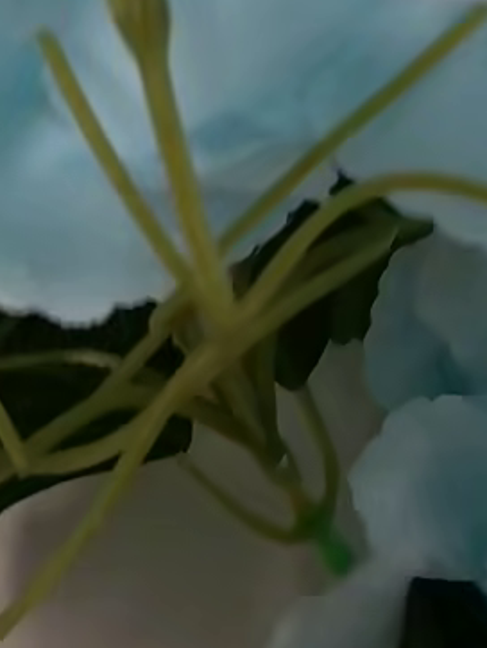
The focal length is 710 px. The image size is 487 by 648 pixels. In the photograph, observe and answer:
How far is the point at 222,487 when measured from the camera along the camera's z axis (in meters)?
0.14

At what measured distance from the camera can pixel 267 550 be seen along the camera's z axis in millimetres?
144

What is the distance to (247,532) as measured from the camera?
0.469ft

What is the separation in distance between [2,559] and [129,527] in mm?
24

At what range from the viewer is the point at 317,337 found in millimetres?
140

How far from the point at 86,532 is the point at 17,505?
0.01m

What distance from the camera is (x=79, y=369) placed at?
0.13m

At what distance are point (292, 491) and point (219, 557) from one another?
0.066 ft

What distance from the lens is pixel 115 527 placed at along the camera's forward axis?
0.14 metres

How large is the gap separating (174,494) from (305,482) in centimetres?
2.8

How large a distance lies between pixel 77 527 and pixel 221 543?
0.03 metres

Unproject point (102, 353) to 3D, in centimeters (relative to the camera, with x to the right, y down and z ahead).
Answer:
(-2.6, 0.5, 12.8)

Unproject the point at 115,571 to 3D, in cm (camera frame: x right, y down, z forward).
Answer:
(-2.4, 4.6, 13.4)

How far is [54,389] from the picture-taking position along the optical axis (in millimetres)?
128

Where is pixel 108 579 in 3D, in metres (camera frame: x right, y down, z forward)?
(-0.025, 0.047, 0.134)

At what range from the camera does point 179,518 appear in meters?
0.14

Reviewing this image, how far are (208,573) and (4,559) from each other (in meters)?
0.04

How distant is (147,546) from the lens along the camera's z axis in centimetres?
13.5
